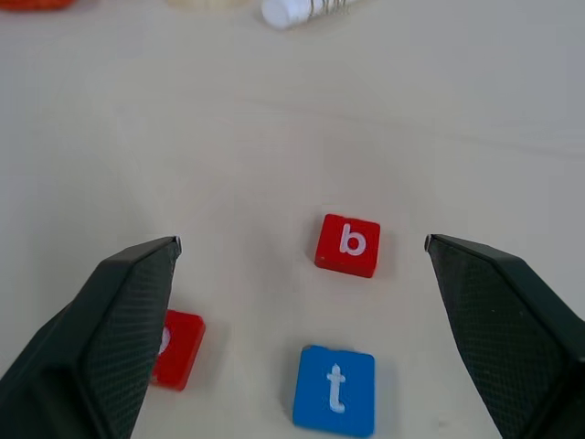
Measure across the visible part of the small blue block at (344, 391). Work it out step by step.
True size ≈ 3.1 cm
Endpoints: (297, 385), (374, 396)
Apparent size = √((374 − 297)² + (396 − 385)²) = 78 px
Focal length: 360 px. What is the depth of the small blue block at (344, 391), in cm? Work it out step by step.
Depth = focal length × true size ÷ apparent size = 360 × 3.1 ÷ 78 = 14.3 cm
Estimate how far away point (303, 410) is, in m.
0.140
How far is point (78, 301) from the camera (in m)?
0.064
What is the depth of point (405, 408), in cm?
14.6
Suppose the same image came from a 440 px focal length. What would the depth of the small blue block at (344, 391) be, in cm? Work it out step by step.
Depth = focal length × true size ÷ apparent size = 440 × 3.1 ÷ 78 = 17.5 cm
